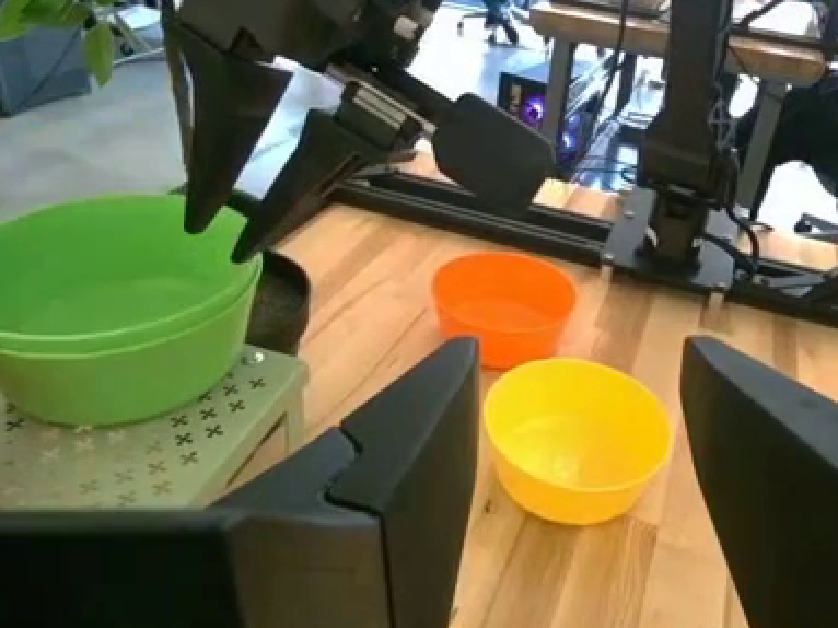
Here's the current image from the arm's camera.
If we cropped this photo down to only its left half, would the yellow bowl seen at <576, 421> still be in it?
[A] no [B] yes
A
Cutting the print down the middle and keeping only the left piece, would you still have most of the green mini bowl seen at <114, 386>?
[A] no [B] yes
B
